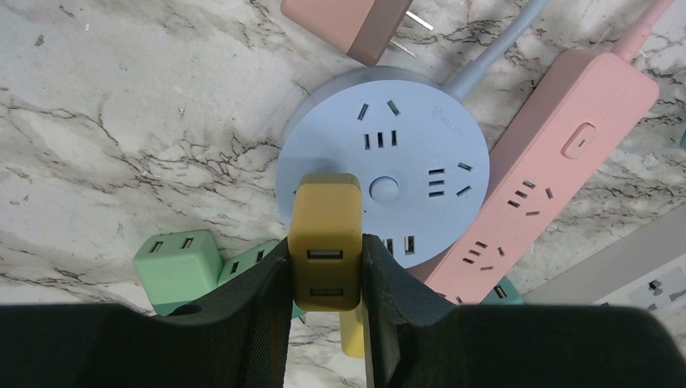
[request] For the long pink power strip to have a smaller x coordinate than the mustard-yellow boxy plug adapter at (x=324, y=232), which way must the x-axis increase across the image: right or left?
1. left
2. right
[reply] 1
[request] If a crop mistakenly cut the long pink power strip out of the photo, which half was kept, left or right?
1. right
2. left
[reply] 2
